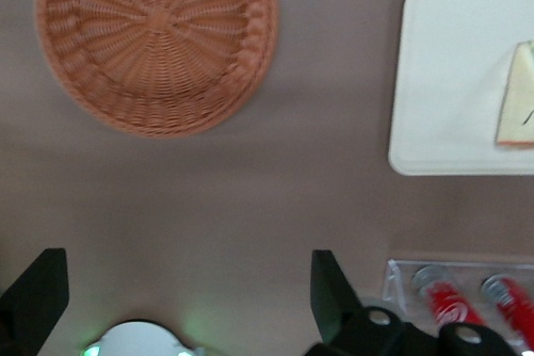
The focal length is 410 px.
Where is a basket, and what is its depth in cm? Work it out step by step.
Position in the image: (158, 5)
Edge pixels: (36, 11), (276, 11)
Size in the image = 276 - 36 = 240 px
True size: about 28.9 cm
Distance from the camera = focal length * true size / size in the image = 410 * 28.9 / 240 = 49.4 cm
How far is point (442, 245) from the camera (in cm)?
63.2
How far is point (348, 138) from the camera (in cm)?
58.8
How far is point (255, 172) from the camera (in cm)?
60.9
